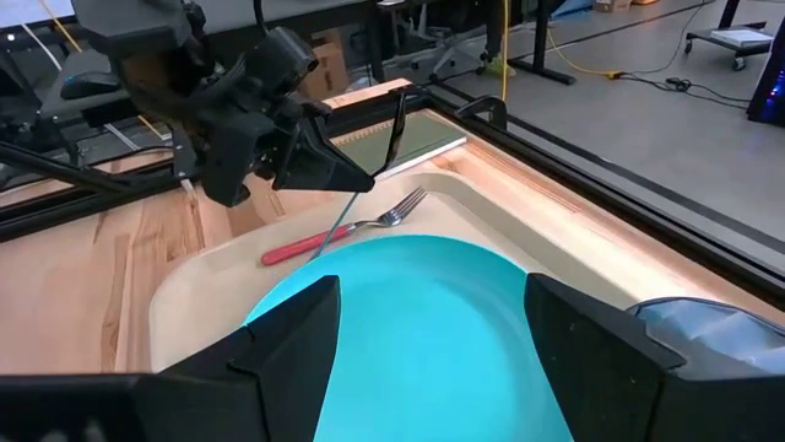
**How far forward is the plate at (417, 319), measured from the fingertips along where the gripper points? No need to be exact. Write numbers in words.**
eight inches

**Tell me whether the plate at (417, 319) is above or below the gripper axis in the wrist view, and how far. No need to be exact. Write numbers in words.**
down six inches

